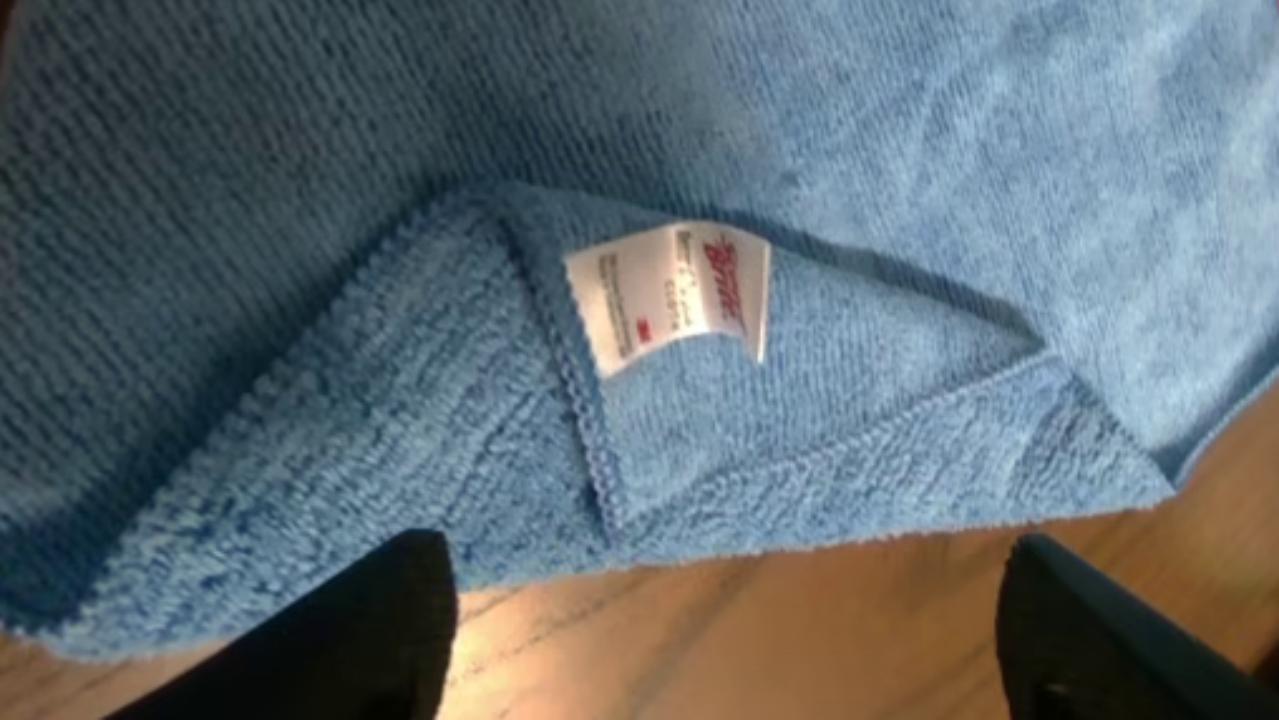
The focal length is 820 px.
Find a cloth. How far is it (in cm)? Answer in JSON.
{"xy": [406, 56], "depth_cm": 11.8}
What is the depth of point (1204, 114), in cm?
21.9
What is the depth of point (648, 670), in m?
0.167
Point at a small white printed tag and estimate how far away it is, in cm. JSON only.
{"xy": [670, 283], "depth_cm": 13.1}
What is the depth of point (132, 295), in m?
0.104
